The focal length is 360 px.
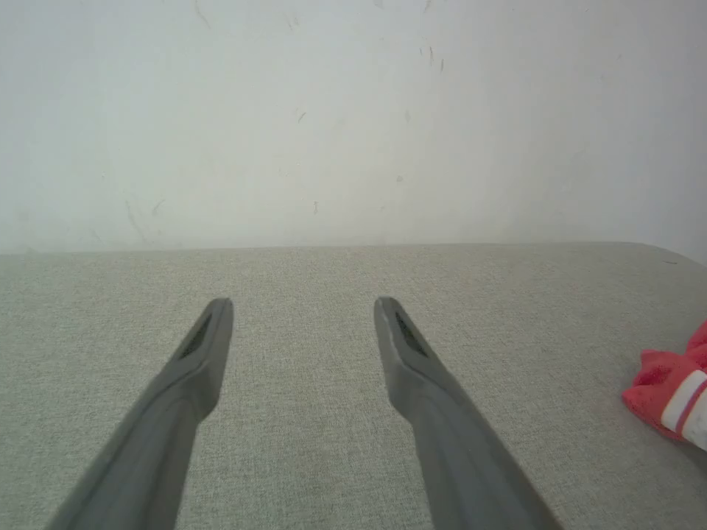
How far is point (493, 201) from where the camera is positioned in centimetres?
63.2

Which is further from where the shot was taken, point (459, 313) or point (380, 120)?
point (380, 120)

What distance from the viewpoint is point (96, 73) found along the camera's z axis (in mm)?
388

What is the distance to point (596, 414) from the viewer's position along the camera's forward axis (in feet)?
0.820

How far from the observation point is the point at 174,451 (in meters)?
0.064

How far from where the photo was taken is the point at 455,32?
0.462 m

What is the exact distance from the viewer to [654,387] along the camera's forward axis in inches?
9.82

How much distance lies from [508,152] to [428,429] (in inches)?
23.53

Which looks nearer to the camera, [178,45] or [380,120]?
[178,45]

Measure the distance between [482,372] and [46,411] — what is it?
28.1 cm

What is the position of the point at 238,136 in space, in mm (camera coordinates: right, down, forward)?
(-154, -172, 469)

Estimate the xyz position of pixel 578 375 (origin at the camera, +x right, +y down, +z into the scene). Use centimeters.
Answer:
(16.0, 7.9, 27.5)

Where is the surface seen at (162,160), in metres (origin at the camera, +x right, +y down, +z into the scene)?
(-0.258, -0.142, 0.463)

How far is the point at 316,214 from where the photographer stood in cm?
56.4

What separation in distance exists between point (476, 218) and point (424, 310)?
0.370 meters

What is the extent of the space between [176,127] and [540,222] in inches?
24.49

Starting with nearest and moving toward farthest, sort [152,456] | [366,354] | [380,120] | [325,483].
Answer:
[152,456] → [325,483] → [366,354] → [380,120]

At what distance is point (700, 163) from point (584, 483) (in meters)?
0.772

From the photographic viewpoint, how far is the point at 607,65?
540 mm

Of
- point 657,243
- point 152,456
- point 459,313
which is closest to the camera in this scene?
point 152,456

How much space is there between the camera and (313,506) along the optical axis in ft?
0.591

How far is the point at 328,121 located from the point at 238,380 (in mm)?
372
